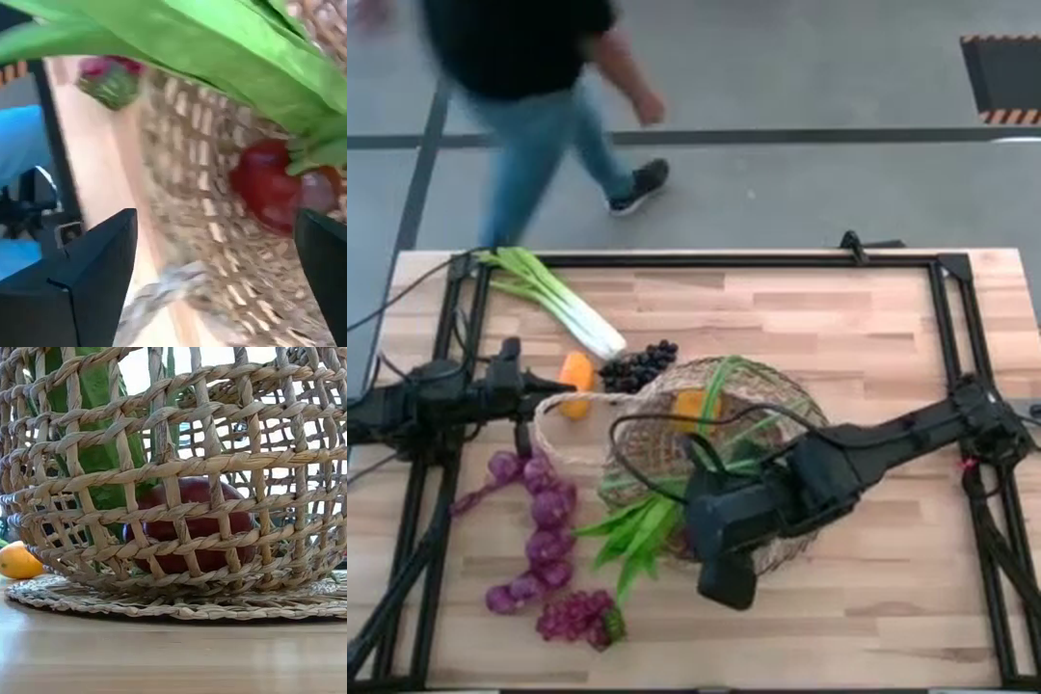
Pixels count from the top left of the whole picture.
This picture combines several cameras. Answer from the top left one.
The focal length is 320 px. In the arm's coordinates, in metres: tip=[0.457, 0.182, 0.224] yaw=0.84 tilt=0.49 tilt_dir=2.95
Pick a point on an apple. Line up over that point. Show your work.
Apple: at (274, 188)
Where the gripper would land: (256, 205)
Error right in the image ≈ 0.014 m
Error up in the image ≈ 0.016 m
Image right, in the arm's axes = (cos(yaw), sin(yaw)) = (cos(0.84), sin(0.84)) = (0.667, 0.745)
Image up, in the arm's axes = (-sin(yaw), cos(yaw)) = (-0.745, 0.667)
Move = error right × image right + error up × image up = 0.014 × (0.667, 0.745) + 0.016 × (-0.745, 0.667) = (-0.003, 0.021) m
Target = tip + move = (0.457, 0.182) + (-0.003, 0.021) = (0.454, 0.203) m
Distance to move = √((-0.003)² + 0.021²) = 0.021 m
Lined up already (within 0.02 m)? 0.021 ≥ 0.02, so no
